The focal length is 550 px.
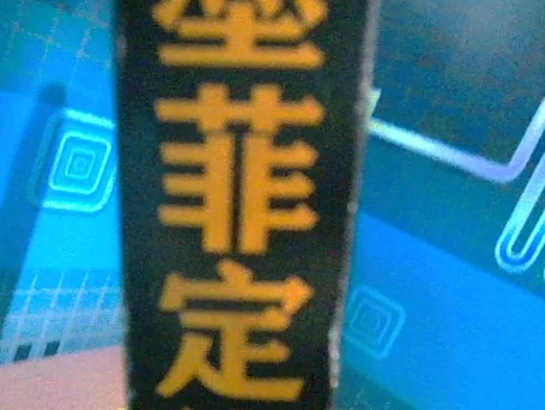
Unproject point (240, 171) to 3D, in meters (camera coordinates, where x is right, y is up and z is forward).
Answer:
(-0.003, 0.003, 0.044)

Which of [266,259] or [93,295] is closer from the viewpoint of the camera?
[266,259]

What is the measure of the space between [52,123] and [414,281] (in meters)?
0.46

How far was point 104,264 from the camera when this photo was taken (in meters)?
0.70

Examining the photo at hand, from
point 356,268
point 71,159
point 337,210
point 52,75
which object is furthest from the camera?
point 356,268

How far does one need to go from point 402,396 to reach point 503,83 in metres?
0.39

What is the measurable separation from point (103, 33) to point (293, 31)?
571 millimetres

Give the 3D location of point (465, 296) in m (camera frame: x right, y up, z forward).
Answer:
(0.224, -0.108, 0.663)

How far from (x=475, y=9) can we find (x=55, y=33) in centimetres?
47.8

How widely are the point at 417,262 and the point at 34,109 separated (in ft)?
1.57

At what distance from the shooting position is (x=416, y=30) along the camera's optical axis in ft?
2.35

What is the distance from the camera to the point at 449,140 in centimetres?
68.5

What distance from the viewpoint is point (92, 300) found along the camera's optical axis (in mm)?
708

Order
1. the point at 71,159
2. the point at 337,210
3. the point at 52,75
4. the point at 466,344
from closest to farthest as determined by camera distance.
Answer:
1. the point at 337,210
2. the point at 52,75
3. the point at 71,159
4. the point at 466,344

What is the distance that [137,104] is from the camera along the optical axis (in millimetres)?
42

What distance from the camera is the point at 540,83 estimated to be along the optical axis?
63.8cm

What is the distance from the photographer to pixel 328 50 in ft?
0.14

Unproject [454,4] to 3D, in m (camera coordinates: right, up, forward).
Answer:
(0.216, 0.240, 0.693)

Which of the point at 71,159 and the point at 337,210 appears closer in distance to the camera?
the point at 337,210

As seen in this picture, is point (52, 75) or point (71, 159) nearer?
point (52, 75)

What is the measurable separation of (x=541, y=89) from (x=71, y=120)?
1.684ft

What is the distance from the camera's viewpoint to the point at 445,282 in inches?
26.63

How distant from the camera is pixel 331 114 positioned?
0.04 metres
